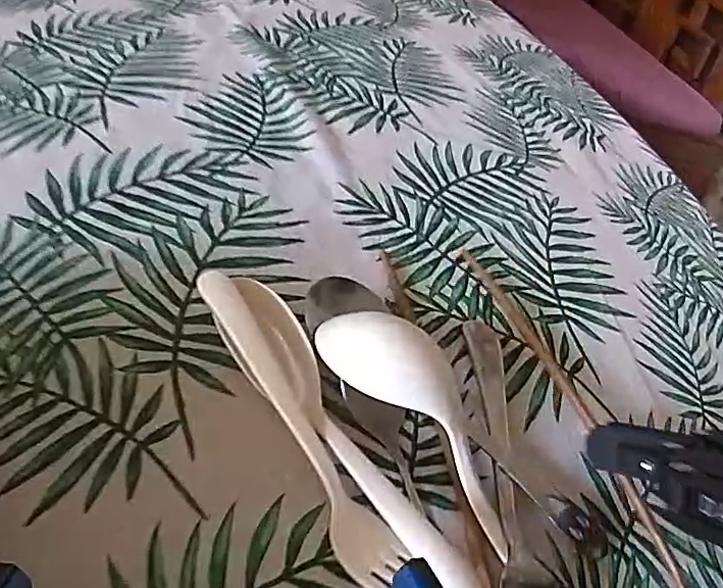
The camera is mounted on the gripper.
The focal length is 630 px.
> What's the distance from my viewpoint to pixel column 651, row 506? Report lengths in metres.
0.264 m
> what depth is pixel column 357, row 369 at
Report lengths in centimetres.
23.1 cm
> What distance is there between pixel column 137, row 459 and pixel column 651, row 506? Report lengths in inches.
9.1 in
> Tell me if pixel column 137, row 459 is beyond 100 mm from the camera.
yep
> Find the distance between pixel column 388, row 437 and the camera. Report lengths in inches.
9.6 in
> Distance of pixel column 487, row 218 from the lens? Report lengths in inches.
14.3 in
